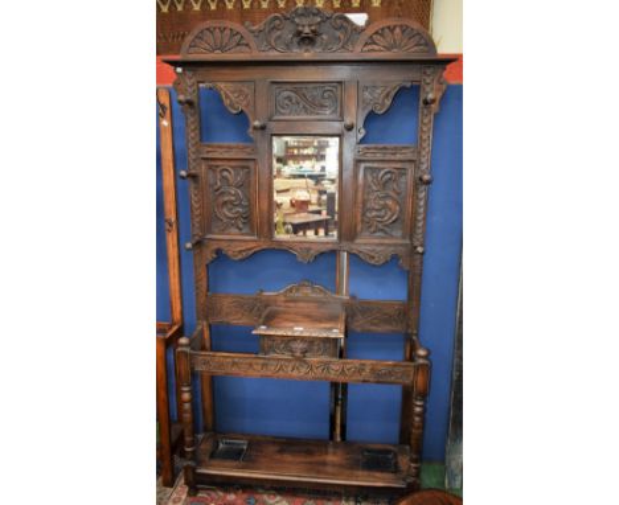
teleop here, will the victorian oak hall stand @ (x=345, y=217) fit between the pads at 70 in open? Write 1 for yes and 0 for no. 1
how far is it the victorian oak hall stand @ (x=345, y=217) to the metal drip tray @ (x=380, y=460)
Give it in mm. ~1227 mm.
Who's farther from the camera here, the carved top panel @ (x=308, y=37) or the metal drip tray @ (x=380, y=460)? The metal drip tray.
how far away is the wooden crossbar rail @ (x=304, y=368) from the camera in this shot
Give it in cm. ~221.0 cm.
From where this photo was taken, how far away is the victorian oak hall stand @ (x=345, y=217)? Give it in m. ~2.284 m.
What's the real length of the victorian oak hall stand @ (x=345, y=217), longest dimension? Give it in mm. ~2222 mm.
